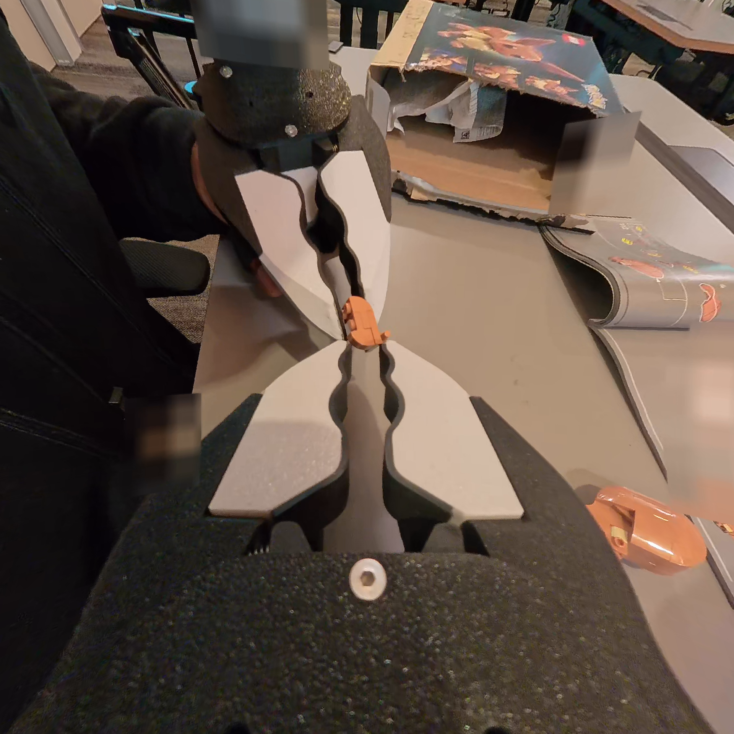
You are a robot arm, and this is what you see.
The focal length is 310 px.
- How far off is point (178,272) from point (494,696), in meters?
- Around 0.455 meters.
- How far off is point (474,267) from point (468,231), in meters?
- Around 0.050 meters.
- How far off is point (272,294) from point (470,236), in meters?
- Around 0.217 meters.
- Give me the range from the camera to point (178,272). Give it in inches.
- Around 15.1 inches.
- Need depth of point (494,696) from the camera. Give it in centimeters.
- Around 3.9 centimeters.
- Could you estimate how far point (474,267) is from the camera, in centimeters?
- Around 28.5 centimeters.
